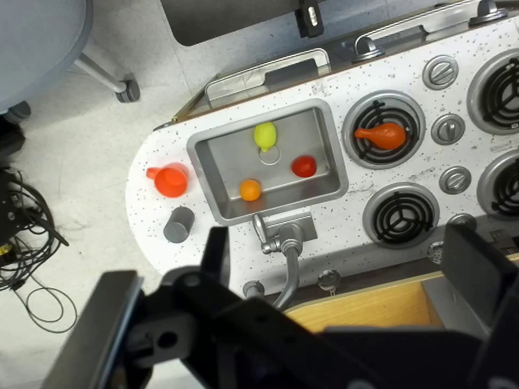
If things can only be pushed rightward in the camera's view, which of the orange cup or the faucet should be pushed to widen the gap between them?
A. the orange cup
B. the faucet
B. the faucet
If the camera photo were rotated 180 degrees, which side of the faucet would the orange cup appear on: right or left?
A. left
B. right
B. right
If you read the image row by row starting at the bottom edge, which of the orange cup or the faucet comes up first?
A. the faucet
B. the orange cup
A. the faucet
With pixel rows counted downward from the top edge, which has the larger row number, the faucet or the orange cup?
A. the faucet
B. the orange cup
A. the faucet
